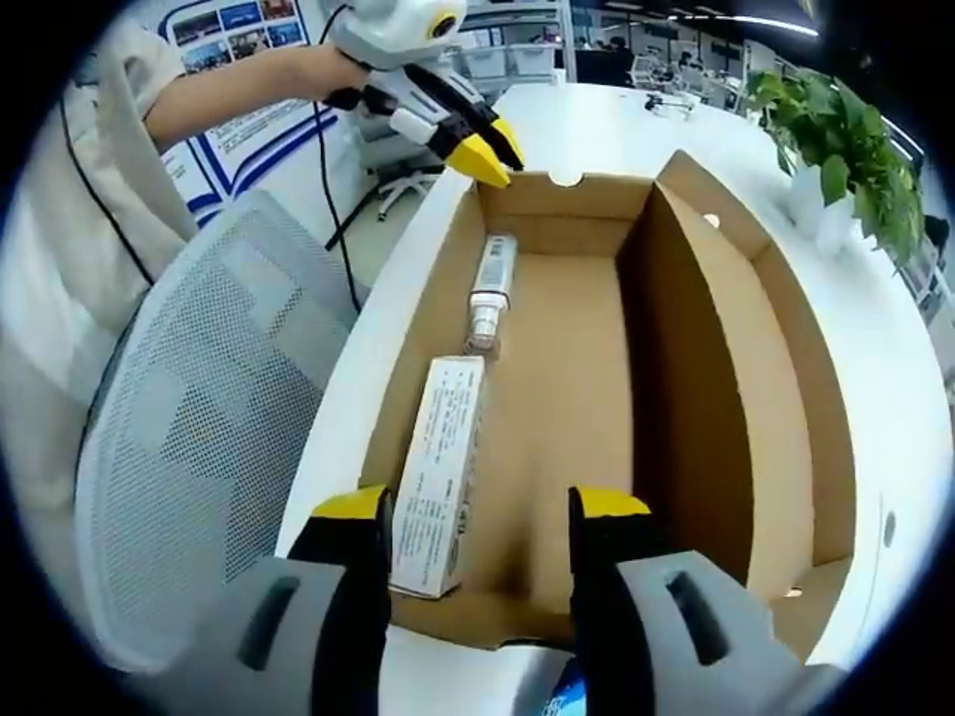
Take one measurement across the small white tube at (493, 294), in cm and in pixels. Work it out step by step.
Actual size ≈ 2.8 cm
Edge pixels: (472, 292), (509, 297)
Size in the image = √((509 - 472)² + (297 - 292)²) = 37 px
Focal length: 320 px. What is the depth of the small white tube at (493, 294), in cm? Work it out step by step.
Depth = focal length · actual size / size in the image = 320 · 2.8 / 37 = 24.2 cm
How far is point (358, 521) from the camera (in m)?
0.081
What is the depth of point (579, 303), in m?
0.249
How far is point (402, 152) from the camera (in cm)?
162.2
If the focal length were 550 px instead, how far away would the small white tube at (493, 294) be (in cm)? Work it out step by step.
Depth = focal length · actual size / size in the image = 550 · 2.8 / 37 = 41.6 cm
